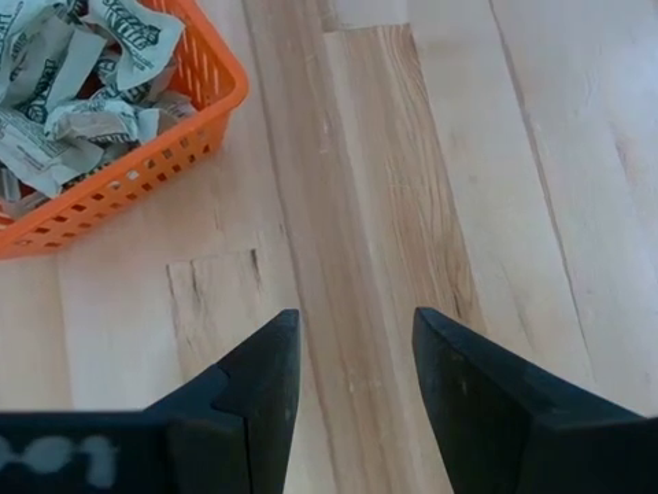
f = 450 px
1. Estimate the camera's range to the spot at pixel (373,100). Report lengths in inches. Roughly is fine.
8 in
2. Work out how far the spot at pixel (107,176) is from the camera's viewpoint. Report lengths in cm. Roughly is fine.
14 cm
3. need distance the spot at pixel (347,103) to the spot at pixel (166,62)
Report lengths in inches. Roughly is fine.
3 in
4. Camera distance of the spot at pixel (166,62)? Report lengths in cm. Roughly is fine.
16 cm
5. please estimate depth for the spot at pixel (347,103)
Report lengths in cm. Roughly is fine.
21 cm
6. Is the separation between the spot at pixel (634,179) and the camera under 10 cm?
nope
